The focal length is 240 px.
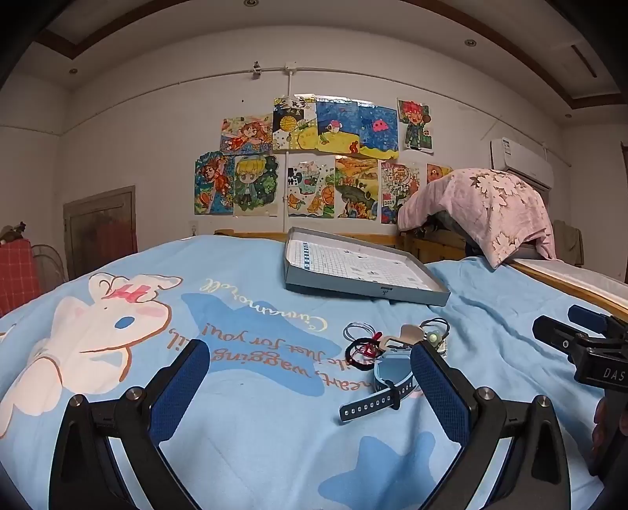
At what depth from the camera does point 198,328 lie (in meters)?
0.249

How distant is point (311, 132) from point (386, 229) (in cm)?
71.7

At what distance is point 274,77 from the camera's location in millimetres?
1104

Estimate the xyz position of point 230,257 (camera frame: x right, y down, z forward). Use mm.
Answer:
(-154, -29, 448)

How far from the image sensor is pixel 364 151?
1254 millimetres

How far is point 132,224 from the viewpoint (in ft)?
4.157

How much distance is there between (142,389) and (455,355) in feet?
1.109

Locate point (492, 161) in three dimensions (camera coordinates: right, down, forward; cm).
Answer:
(135.2, -83.1, 127.0)

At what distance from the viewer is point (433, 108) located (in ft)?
3.878

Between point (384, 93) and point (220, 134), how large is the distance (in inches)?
40.85

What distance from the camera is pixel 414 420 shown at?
6.53 inches

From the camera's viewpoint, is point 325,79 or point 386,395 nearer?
point 386,395

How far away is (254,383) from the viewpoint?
191 mm

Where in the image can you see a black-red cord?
(362,348)

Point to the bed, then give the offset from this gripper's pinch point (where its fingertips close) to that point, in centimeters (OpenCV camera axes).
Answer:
(243, 443), offset (-4.5, 8.3, 0.1)

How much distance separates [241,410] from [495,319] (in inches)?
16.94

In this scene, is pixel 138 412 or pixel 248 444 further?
pixel 248 444

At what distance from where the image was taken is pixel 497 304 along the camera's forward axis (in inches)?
14.66

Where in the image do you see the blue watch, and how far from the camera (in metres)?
(387, 383), 0.198 metres

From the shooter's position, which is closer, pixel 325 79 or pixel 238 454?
pixel 238 454
